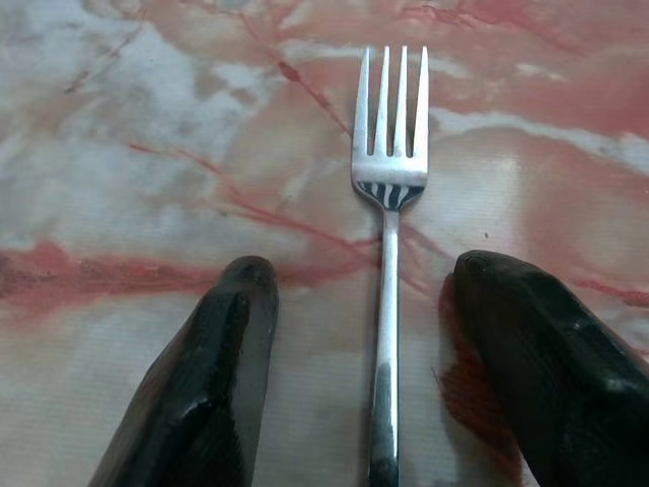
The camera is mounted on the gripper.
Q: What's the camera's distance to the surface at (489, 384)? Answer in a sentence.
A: The estimated depth of the surface at (489, 384) from the camera is 9.5 cm.
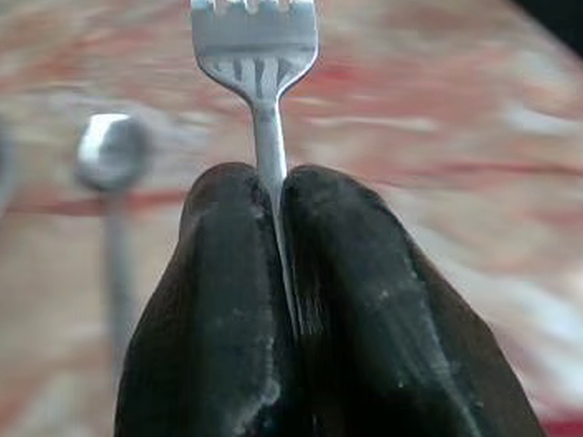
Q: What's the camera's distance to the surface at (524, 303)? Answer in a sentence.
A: The estimated depth of the surface at (524, 303) from the camera is 29.9 cm.
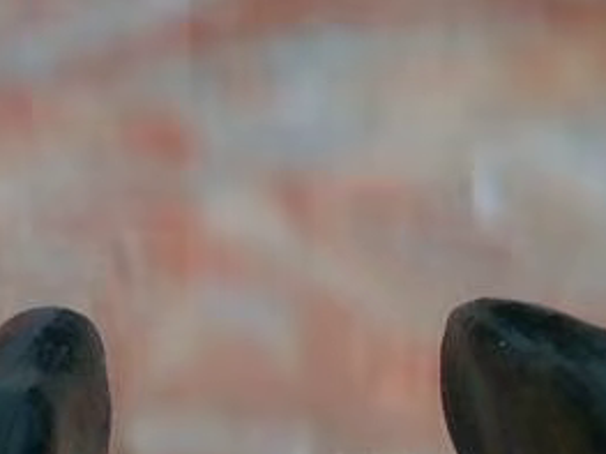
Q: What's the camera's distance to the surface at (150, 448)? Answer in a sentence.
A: The estimated depth of the surface at (150, 448) from the camera is 17.3 cm.
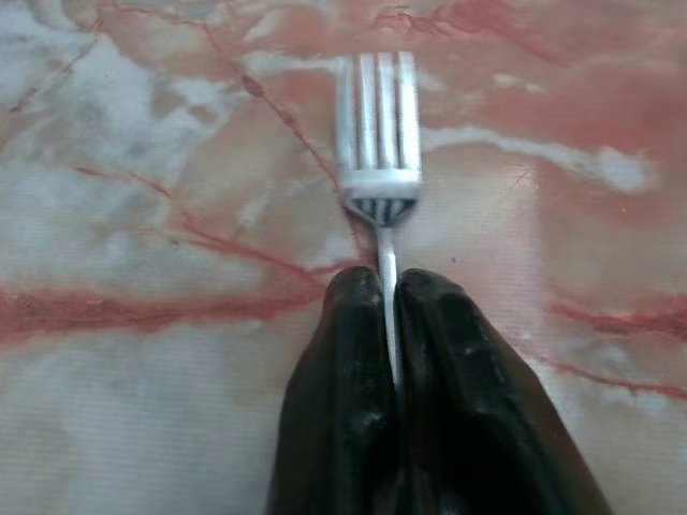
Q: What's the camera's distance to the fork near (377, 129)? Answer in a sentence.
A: The estimated depth of the fork near (377, 129) from the camera is 13.9 cm.
